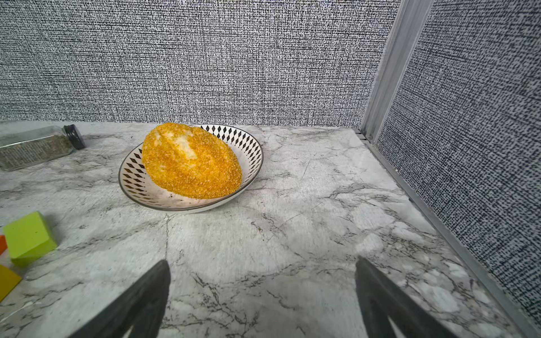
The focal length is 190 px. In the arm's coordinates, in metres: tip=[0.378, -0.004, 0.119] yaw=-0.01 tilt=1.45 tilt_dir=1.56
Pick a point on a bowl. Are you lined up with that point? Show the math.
Bowl: pixel (137, 182)
Going straight down, the gripper lands: below the image
Error right in the image ≈ -0.179 m
Error up in the image ≈ 0.158 m
Image right, in the arm's axes = (cos(yaw), sin(yaw)) = (cos(-0.01), sin(-0.01)) = (1.000, -0.010)
Image up, in the arm's axes = (-sin(yaw), cos(yaw)) = (0.010, 1.000)
Move = error right · image right + error up · image up = -0.179 · (1.000, -0.010) + 0.158 · (0.010, 1.000) = (-0.177, 0.160) m
Goal = tip + move = (0.378, -0.004) + (-0.177, 0.160) = (0.201, 0.156) m
Distance to move = √((-0.177)² + 0.160²) = 0.239 m
Lined up (within 0.02 m)? 0.239 ≥ 0.02, so no
